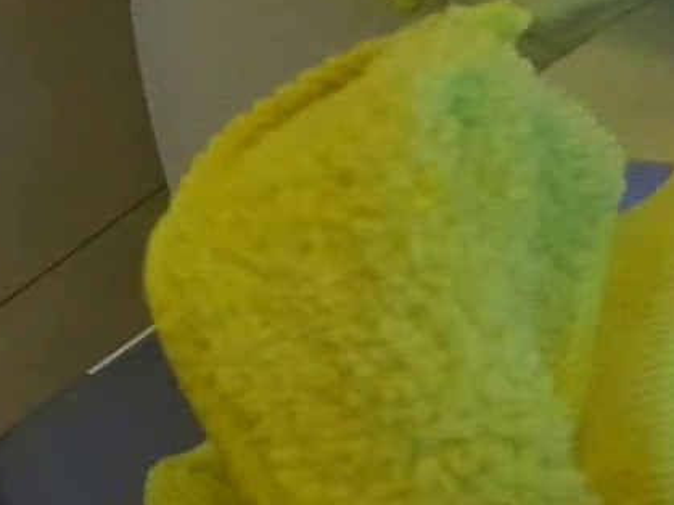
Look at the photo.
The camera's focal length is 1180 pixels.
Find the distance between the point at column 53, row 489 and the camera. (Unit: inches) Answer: 50.5 inches
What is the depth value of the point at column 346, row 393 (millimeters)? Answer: 135 millimeters
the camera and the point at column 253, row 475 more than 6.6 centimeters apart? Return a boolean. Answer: True
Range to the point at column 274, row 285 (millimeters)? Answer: 139 millimeters
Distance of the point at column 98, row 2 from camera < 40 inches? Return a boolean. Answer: False
